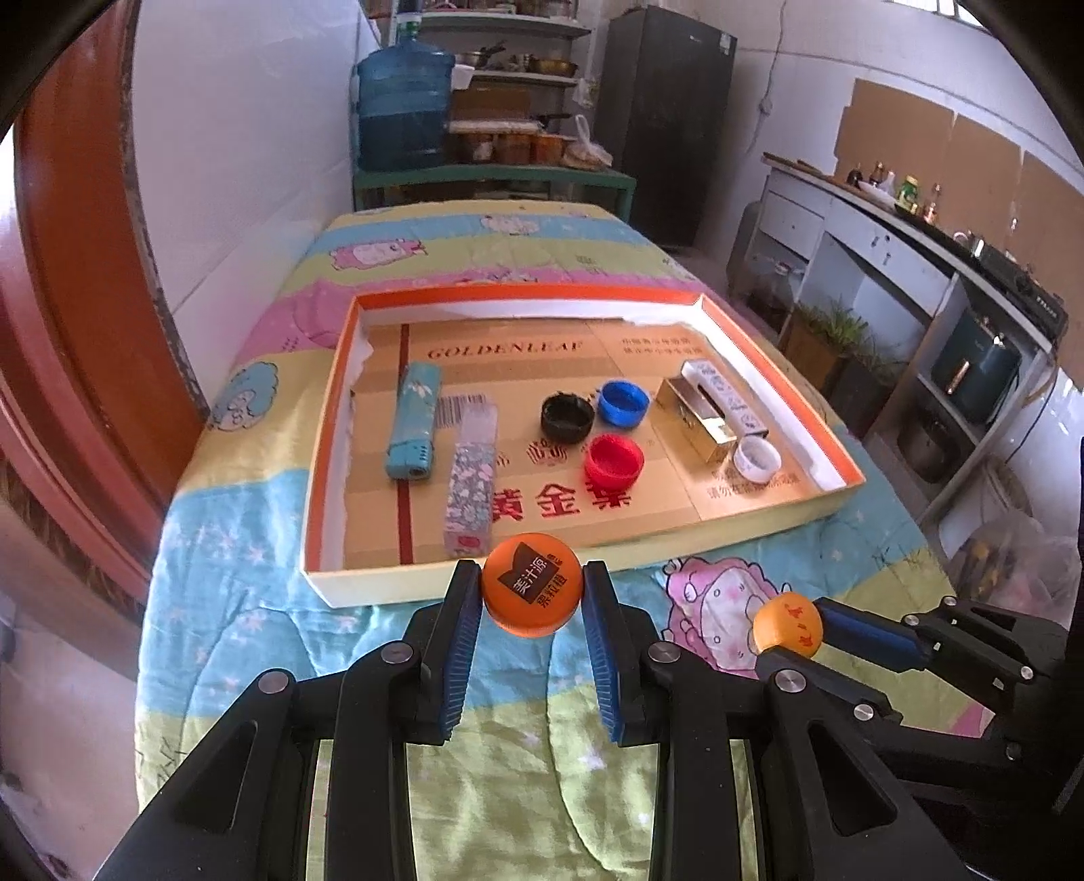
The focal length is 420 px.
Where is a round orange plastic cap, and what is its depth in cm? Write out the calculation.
Pixel: (532, 579)
Edges: (531, 533), (531, 637)
Span in the image = 637 − 533 = 104 px
Physical span ≈ 3.0 cm
Distance = focal length × physical span ÷ span in the image = 420 × 3.0 ÷ 104 = 12.1 cm
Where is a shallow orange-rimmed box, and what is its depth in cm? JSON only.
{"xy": [359, 506], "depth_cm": 19.4}
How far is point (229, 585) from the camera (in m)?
0.154
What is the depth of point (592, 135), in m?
1.802
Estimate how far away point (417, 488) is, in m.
0.205
